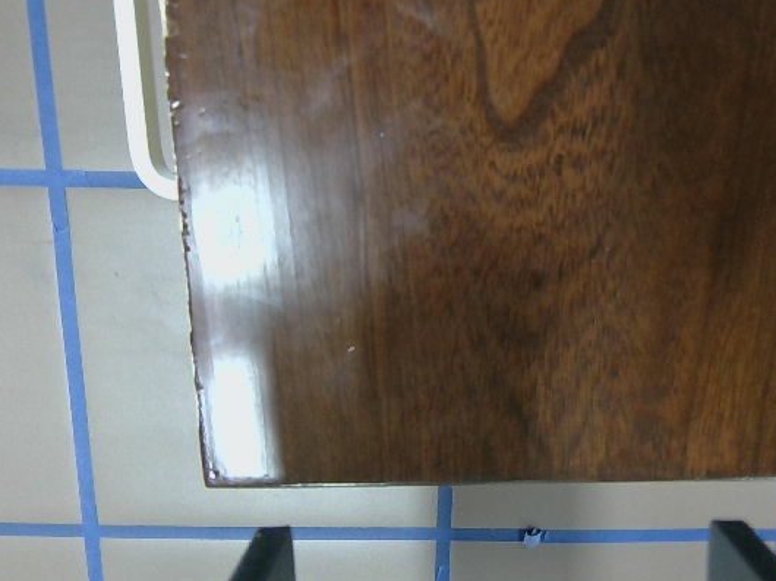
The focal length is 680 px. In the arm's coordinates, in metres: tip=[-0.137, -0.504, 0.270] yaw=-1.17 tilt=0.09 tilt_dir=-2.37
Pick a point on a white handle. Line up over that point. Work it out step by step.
White handle: pixel (138, 84)
Spot straight below the gripper: (473, 420)
Gap right in the picture ≈ -0.120 m
Gap up in the picture ≈ 0.119 m
Picture right, in the arm's axes = (cos(yaw), sin(yaw)) = (cos(-1.17), sin(-1.17)) = (0.390, -0.921)
Picture up, in the arm's axes = (-sin(yaw), cos(yaw)) = (0.921, 0.390)
Move = gap right × picture right + gap up × picture up = -0.120 × (0.390, -0.921) + 0.119 × (0.921, 0.390) = (0.063, 0.157) m
Target = tip + move = (-0.137, -0.504) + (0.063, 0.157) = (-0.074, -0.347) m
Distance to move = √(0.063² + 0.157²) = 0.169 m
Lined up before moving (within 0.02 m)? 0.169 ≥ 0.02, so no
